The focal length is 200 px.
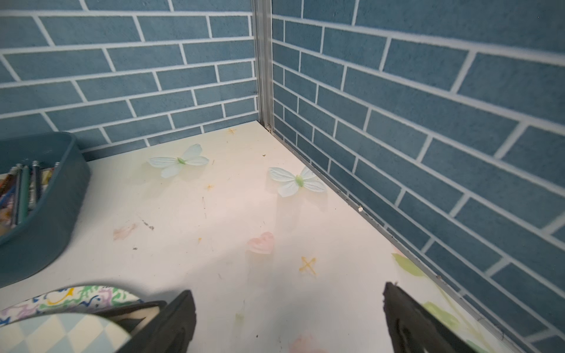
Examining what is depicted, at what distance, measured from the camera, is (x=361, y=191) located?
373 millimetres

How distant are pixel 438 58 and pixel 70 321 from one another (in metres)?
0.43

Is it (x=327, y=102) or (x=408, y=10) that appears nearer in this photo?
(x=408, y=10)

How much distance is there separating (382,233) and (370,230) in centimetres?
1.6

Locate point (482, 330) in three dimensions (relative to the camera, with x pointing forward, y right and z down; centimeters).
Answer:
(20.7, 20.8, 14.5)

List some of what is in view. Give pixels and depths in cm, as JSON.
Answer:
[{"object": "plate", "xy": [61, 333], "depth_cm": 17.4}]

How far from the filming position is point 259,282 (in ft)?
0.78

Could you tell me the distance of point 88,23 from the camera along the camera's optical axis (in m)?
0.32

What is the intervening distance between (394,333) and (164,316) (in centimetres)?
9.3

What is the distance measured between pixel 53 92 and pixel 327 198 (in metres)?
0.50

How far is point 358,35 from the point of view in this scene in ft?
0.91

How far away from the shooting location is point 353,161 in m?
0.36

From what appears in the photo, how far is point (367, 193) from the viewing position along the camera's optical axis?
362 mm

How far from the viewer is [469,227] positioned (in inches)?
9.34

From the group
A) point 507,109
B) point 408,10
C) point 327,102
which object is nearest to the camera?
point 507,109

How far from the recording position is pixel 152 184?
1.171 ft

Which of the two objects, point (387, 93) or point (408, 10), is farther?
point (387, 93)

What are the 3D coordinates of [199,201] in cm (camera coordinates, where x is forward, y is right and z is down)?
(33.1, -14.3, 2.9)
